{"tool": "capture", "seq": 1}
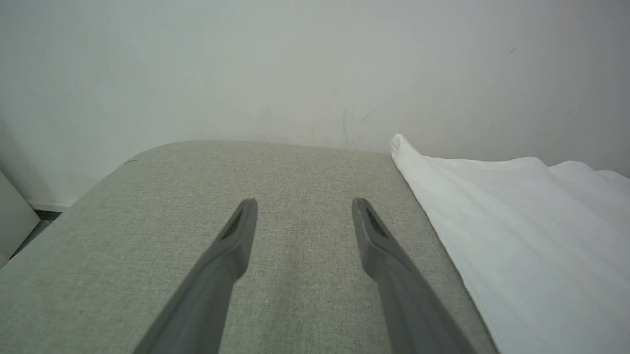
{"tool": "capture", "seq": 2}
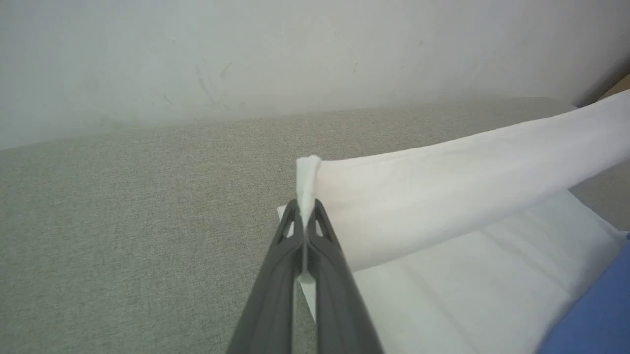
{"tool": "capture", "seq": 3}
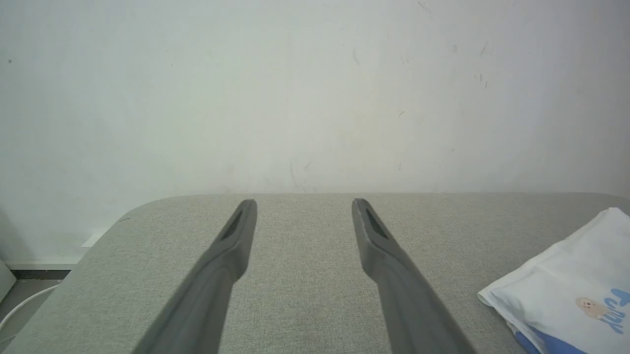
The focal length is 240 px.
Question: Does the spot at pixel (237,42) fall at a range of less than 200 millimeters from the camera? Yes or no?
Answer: no

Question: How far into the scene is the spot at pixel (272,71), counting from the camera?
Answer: 454 millimeters

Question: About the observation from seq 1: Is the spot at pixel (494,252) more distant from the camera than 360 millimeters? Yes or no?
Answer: no

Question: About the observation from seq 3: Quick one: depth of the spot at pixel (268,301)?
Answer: 239 millimeters

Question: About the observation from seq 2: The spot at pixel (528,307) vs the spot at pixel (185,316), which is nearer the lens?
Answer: the spot at pixel (185,316)

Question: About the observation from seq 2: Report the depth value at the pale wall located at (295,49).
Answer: 371 millimeters

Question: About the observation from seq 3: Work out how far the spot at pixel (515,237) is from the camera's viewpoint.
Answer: 329 millimeters

